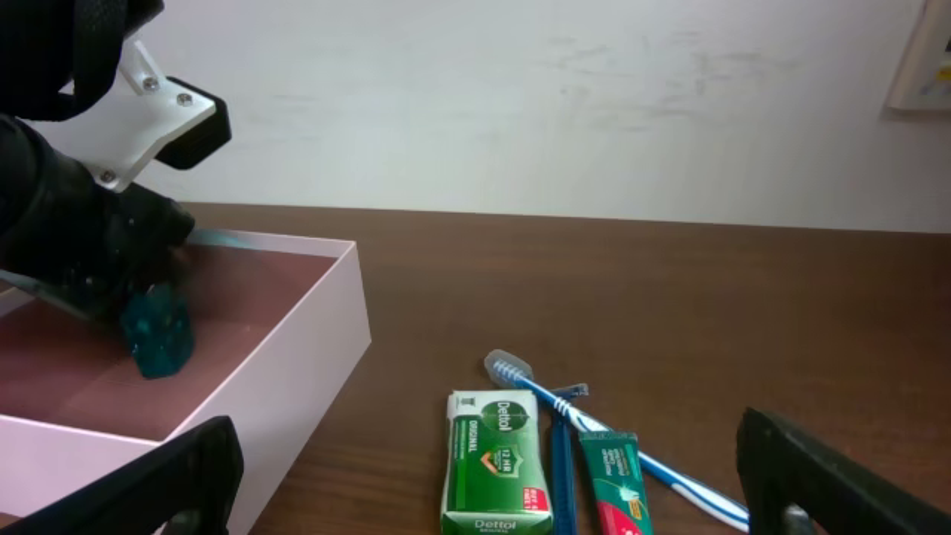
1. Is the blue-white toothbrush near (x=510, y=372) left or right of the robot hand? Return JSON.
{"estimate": "right"}
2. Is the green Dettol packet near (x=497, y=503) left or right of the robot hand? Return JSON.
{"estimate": "right"}
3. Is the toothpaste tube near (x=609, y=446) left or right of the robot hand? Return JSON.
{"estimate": "right"}
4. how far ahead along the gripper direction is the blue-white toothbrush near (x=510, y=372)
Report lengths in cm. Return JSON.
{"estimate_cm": 20.1}
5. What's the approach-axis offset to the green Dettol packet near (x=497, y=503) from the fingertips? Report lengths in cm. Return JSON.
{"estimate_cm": 9.5}
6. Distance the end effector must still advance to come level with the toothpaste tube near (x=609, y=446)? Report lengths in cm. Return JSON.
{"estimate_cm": 14.0}
